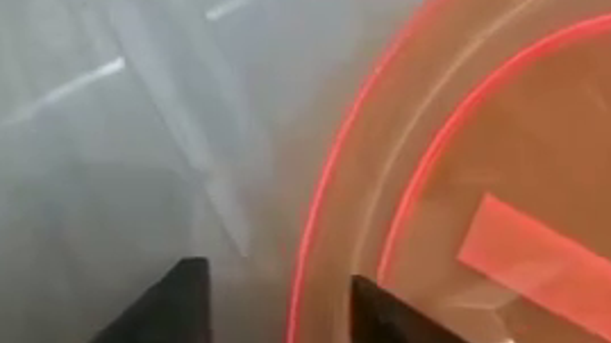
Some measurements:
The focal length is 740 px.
Give me the direct distance from pixel [46, 298] to pixel [539, 269].
Options: 12.5 centimeters | 20.5 centimeters | 33.7 centimeters | 7.6 centimeters
Answer: 7.6 centimeters
Give me the direct distance from pixel [266, 85] to the small orange plate located at [607, 223].
Options: 6.0 centimeters | 16.0 centimeters | 26.1 centimeters | 9.8 centimeters
Answer: 6.0 centimeters
Give me the direct distance from pixel [339, 248] to pixel [341, 214]. Give it in centimeters.
Answer: 0.5 centimeters.
Give me the direct distance from pixel [78, 148] to pixel [62, 7]. Give it in centimeters.
Answer: 2.0 centimeters.
Would you say the small orange plate located at [607, 223] lies more than 10 centimeters from where the camera is?
Options: Yes | No
Answer: Yes
how about pixel [62, 7], is it farther than 4 centimeters from the camera
Options: Yes | No
Answer: Yes
Quick one: depth of pixel [339, 248]?
Options: 36.5 centimeters | 20.3 centimeters | 11.2 centimeters | 65.9 centimeters
Answer: 11.2 centimeters
